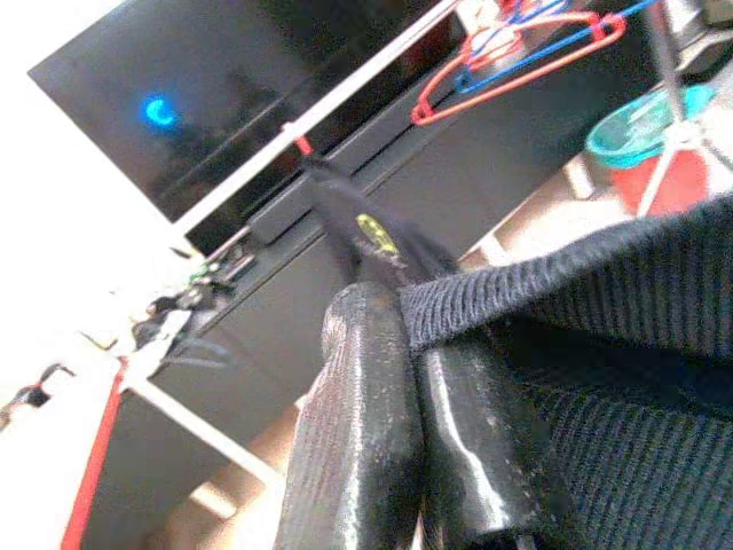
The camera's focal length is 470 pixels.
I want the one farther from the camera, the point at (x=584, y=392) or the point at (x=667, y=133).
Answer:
The point at (x=667, y=133)
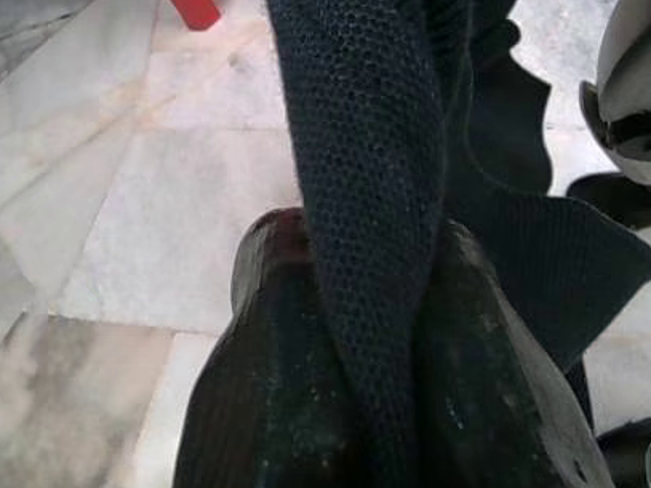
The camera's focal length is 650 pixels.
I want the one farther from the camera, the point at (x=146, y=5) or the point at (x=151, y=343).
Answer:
The point at (x=146, y=5)
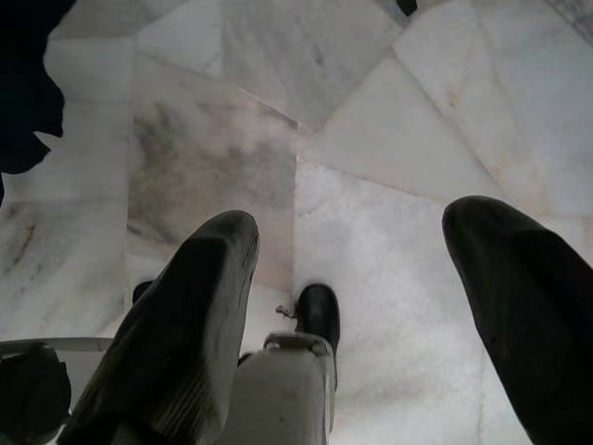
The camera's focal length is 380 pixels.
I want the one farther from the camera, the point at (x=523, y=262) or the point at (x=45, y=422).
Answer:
The point at (x=45, y=422)
